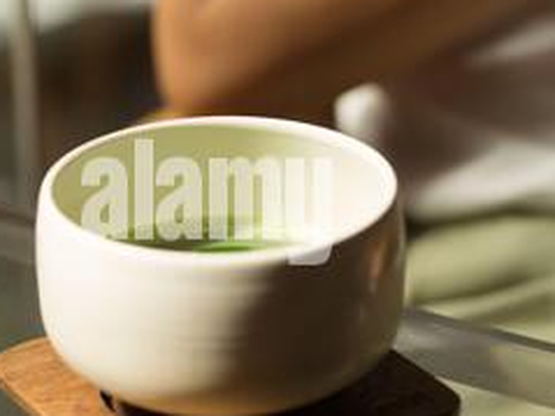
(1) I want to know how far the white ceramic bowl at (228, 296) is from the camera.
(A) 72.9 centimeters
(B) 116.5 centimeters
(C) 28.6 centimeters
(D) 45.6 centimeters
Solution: (A) 72.9 centimeters
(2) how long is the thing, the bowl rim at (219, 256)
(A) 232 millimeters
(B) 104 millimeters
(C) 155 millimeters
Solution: (B) 104 millimeters
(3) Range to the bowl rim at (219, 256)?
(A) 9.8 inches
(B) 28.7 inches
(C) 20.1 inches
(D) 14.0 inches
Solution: (B) 28.7 inches
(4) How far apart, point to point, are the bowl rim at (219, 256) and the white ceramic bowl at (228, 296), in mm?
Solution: 12 millimeters
